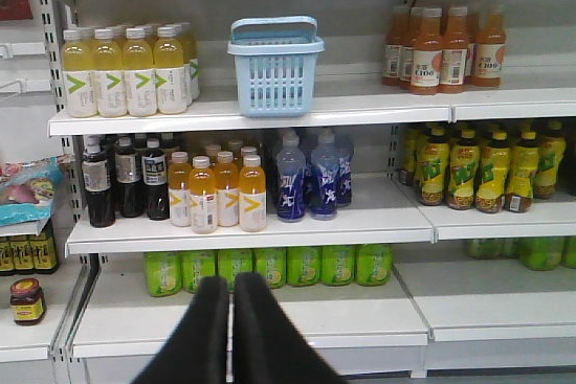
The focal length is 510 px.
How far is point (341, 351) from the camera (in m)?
1.303
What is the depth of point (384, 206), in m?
1.362
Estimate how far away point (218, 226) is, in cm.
127.8
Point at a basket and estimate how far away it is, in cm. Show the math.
Location: (274, 66)
Opposite edges: (235, 69), (315, 65)
Size in the image = √((315 − 235)² + (69 − 65)²) = 80 px
True size ≈ 16.2 cm
Distance = focal length × true size ÷ size in the image = 510 × 16.2 ÷ 80 = 103.3 cm
